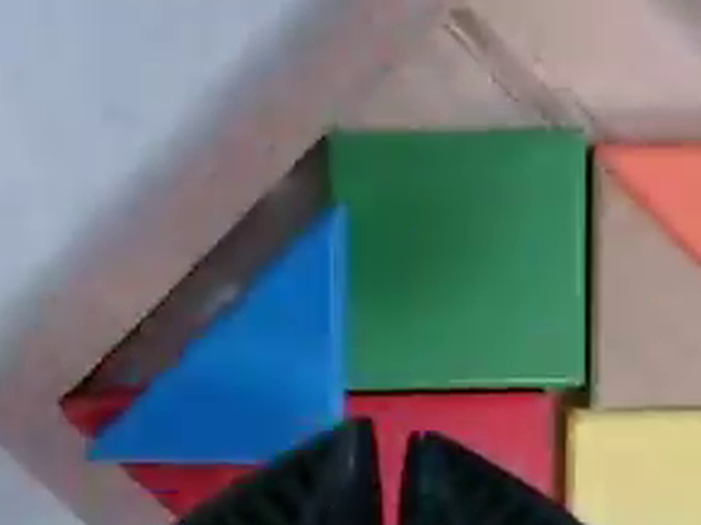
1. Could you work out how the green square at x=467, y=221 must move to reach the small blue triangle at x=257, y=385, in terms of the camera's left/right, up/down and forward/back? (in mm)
Left: 28 mm; down: 22 mm; forward: 2 mm
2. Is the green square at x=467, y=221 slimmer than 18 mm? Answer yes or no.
No
